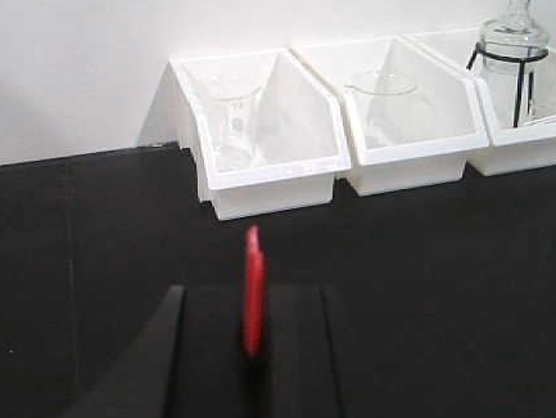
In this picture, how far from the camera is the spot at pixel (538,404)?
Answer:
about 468 mm
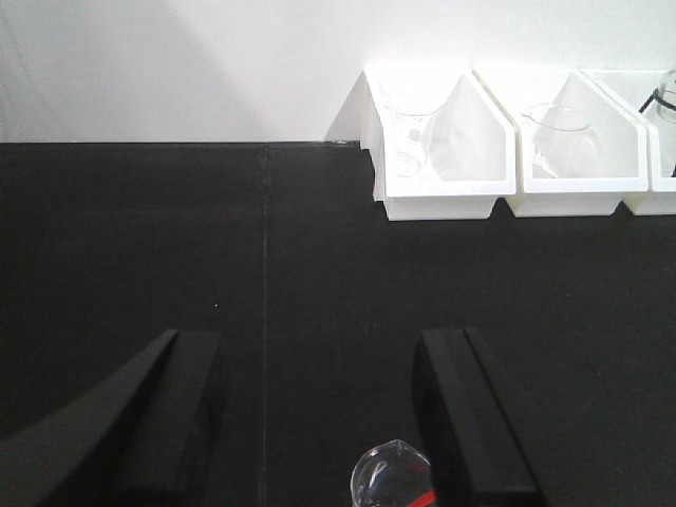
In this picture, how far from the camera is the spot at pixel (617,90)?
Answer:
about 740 mm
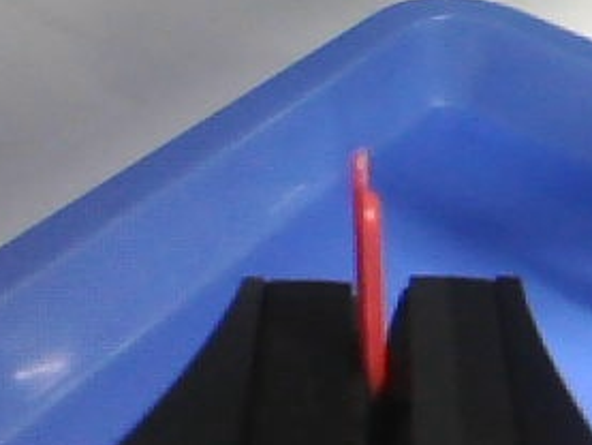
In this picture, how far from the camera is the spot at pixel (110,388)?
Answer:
about 263 mm
